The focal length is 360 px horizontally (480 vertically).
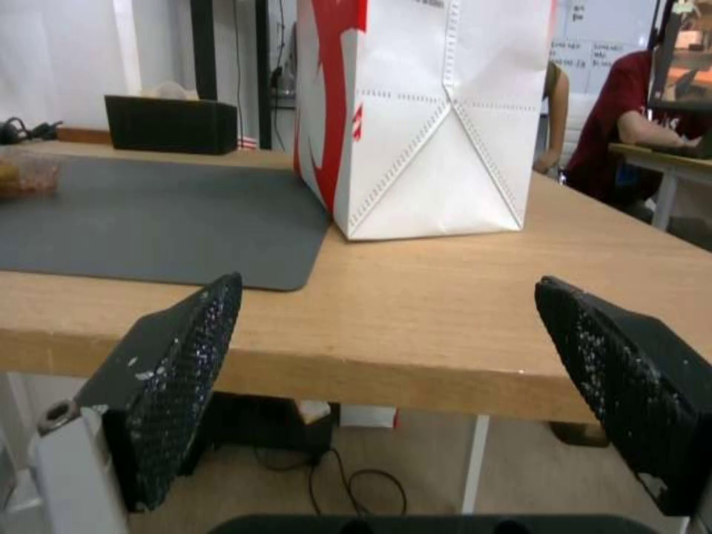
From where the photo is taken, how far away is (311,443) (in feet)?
3.910

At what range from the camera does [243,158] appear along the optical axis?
2.340ft

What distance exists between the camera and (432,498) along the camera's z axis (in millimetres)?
1133

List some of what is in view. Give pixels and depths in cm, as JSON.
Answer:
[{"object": "bag", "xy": [431, 111], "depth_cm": 32.7}, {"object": "black box", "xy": [170, 122], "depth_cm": 70.9}]

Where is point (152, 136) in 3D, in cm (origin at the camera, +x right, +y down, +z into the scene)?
(-41.0, -19.5, 72.3)

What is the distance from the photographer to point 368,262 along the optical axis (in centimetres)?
30.3

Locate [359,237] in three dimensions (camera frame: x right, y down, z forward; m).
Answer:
(0.003, -0.020, 0.335)

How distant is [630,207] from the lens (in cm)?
167.0

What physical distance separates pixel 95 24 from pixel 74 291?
0.706 m

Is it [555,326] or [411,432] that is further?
[411,432]

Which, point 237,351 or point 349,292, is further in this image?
point 349,292

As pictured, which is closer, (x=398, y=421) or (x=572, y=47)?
(x=398, y=421)

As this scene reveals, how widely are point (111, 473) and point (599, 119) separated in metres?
2.059

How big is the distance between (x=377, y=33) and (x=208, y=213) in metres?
0.221

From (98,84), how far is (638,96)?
6.324 ft

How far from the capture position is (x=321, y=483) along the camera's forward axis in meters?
1.138

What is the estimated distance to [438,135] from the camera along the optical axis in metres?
0.337

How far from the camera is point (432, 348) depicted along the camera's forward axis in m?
0.200
